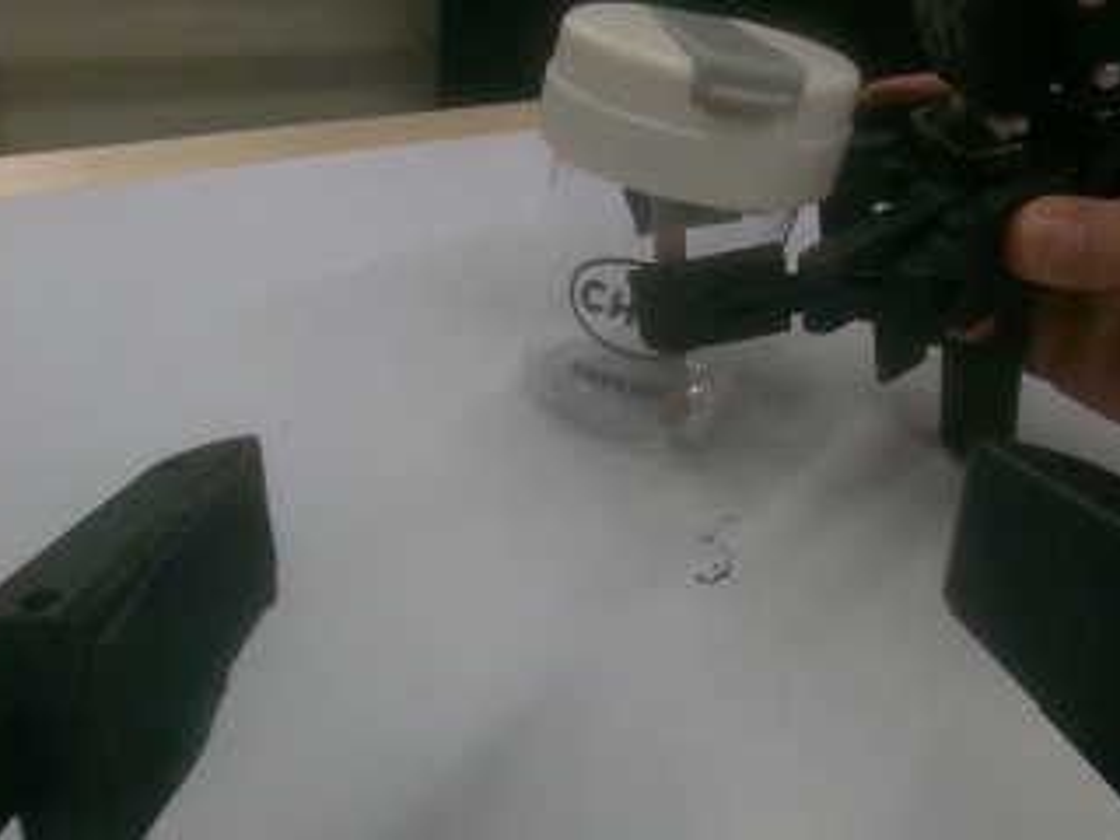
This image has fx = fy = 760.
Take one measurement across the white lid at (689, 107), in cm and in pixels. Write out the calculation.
True span ≈ 7.5 cm
Opposite edges: (548, 83), (848, 136)
Apparent span = √((848 - 548)² + (136 - 83)²) = 305 px
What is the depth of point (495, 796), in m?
0.151
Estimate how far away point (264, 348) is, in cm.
25.8
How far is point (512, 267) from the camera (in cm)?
33.2
